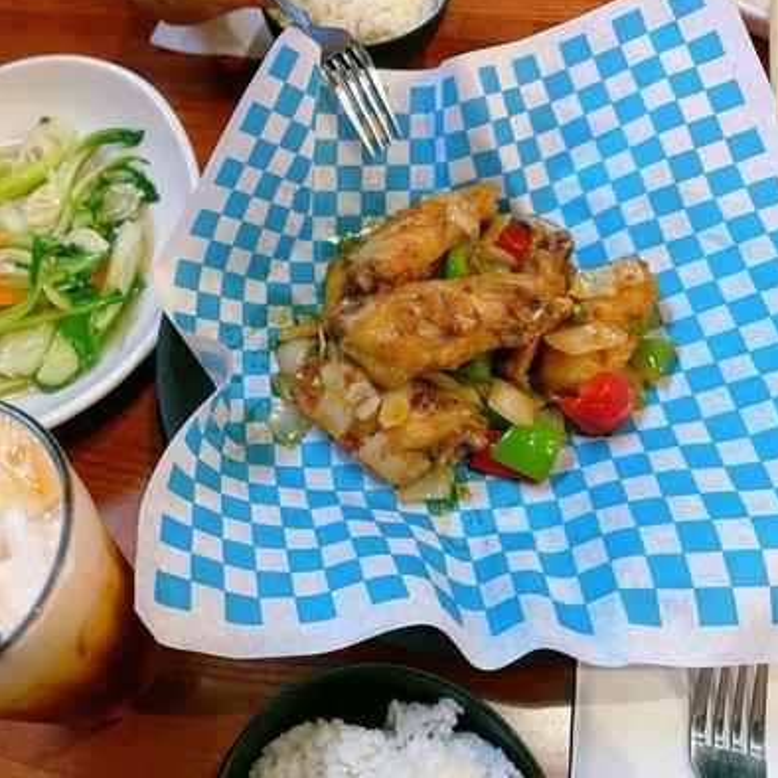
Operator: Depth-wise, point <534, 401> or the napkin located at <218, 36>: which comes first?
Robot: Point <534, 401> is in front.
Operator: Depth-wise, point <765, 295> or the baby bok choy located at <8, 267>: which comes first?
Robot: Point <765, 295> is in front.
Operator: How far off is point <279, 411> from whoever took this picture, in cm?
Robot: 52.1 cm or so.
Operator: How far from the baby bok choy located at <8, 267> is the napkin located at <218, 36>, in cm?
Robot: Estimated: 15.1 cm.
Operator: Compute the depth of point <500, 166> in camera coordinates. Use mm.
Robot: The camera is 552 mm from point <500, 166>.
